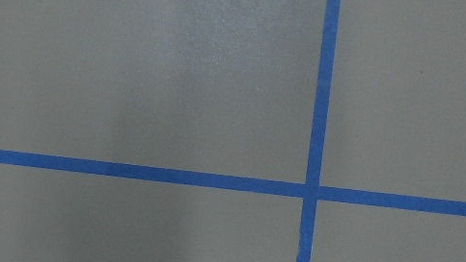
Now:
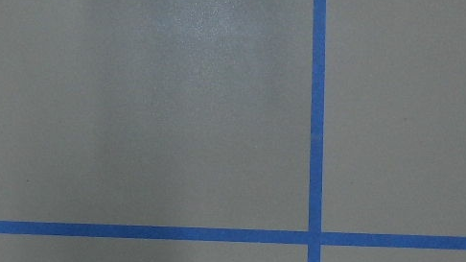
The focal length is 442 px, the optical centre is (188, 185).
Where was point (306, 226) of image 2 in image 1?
[303, 178]
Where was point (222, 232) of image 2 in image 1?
[214, 178]
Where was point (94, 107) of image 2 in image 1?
[88, 33]
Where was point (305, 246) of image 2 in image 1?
[301, 199]
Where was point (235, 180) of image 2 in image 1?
[232, 124]
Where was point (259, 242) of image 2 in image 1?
[252, 191]
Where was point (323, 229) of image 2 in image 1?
[321, 183]
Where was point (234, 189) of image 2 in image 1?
[230, 133]
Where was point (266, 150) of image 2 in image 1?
[267, 94]
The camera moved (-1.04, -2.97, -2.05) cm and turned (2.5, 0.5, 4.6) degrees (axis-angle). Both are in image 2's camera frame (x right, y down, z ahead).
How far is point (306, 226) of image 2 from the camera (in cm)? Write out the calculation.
Same point in image 1: (303, 178)
Lens distortion: small
Without the rotation = (303, 178) rotated by (-2.5, -0.5, -4.6) degrees = (299, 188)
Shift in y = 188 - 226 = -38 px
Pixels from centre = 188 - 185 = 3 px
Depth = (focal length * move down - pixels from centre * move ahead) / shift = (442 * (-2.97) - 3 * (-2.05)) / (-38) = (-1312.74 - (-6.15)) / (-38) = -1306.59 / (-38) = 34.4 cm
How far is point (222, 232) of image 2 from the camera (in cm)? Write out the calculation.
Same point in image 1: (214, 178)
Lens distortion: small
Without the rotation = (214, 178) rotated by (-2.5, -0.5, -4.6) degrees = (210, 195)
Shift in y = 195 - 232 = -37 px
Pixels from centre = 195 - 185 = 10 px
Depth = (focal length * move down - pixels from centre * move ahead) / shift = (442 * (-2.97) - 10 * (-2.05)) / (-37) = (-1312.74 - (-20.5)) / (-37) = -1292.24 / (-37) = 34.9 cm
